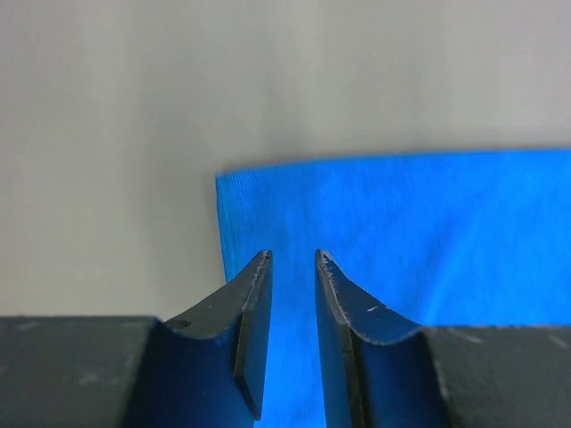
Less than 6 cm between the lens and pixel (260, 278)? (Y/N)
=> N.
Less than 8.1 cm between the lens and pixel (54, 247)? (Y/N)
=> N.
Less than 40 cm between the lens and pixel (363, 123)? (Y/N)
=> Y.
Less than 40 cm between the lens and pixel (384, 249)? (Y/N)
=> Y.
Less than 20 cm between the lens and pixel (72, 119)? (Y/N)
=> Y.
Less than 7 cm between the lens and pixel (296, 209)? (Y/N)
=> N.
